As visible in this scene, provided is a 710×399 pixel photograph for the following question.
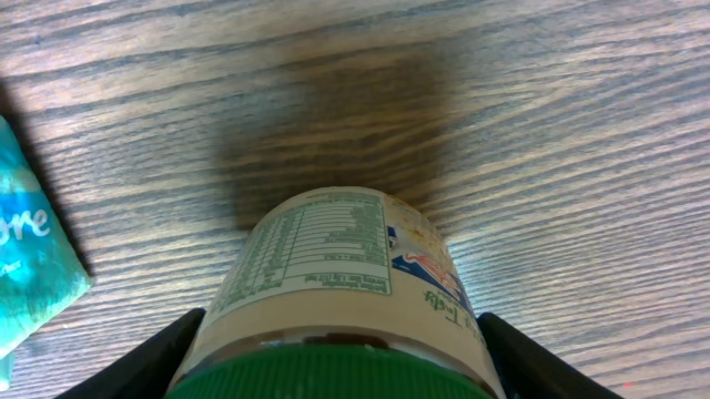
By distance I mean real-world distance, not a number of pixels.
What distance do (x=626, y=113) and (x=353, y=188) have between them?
0.08 m

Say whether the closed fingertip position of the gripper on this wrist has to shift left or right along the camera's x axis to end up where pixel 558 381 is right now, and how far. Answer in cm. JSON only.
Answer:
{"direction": "right", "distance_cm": 3.6}

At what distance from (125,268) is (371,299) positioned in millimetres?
100

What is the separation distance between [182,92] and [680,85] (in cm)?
13.4

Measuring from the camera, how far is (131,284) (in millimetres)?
126

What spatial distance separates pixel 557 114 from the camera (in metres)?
0.10

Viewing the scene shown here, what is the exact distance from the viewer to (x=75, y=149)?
0.345 ft

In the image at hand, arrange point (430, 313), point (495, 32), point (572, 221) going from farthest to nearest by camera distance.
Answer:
point (572, 221)
point (495, 32)
point (430, 313)

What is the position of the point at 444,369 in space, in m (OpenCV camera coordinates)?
(0.015, 0.027, 0.056)

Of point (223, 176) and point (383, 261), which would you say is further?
point (223, 176)

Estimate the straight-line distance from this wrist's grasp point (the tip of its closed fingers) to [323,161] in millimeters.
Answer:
48

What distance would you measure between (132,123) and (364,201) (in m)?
0.07

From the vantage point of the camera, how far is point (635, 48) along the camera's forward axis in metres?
0.09

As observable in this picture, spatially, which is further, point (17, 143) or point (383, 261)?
point (17, 143)

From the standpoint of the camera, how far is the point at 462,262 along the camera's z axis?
12.0cm

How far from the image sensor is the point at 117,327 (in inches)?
5.28

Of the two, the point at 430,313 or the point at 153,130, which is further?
the point at 153,130

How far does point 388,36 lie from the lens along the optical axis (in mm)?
92

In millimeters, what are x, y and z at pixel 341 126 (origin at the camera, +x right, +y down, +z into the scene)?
(-3, -20, 102)

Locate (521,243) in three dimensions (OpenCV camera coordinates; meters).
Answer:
(0.055, 0.015, 0.116)

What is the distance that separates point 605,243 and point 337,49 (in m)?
0.10

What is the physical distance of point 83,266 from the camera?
123mm

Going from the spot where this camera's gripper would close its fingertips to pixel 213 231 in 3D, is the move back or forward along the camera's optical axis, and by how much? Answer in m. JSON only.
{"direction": "forward", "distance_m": 0.021}

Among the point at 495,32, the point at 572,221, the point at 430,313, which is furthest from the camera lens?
the point at 572,221

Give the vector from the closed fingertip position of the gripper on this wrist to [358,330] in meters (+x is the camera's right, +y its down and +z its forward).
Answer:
(0.001, -0.013, -0.036)

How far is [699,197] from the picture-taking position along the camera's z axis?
0.357 feet

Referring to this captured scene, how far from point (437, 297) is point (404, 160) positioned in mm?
46
